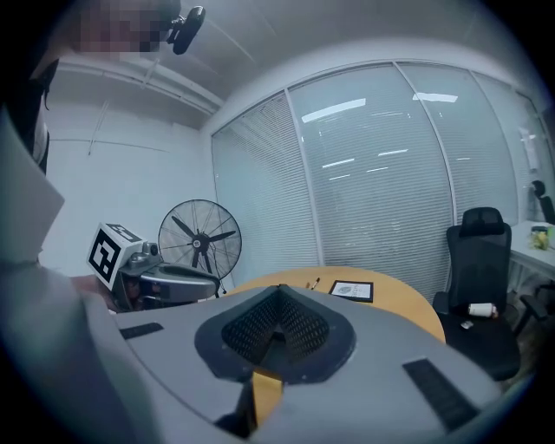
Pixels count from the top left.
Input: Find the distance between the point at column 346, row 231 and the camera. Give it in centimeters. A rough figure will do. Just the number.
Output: 89
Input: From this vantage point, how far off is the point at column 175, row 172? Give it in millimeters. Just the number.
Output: 1215
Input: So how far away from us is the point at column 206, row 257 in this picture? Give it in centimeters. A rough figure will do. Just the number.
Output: 114
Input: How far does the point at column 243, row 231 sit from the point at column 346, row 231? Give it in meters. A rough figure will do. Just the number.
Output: 0.95
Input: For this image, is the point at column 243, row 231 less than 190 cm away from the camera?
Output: Yes
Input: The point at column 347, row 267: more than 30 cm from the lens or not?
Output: Yes
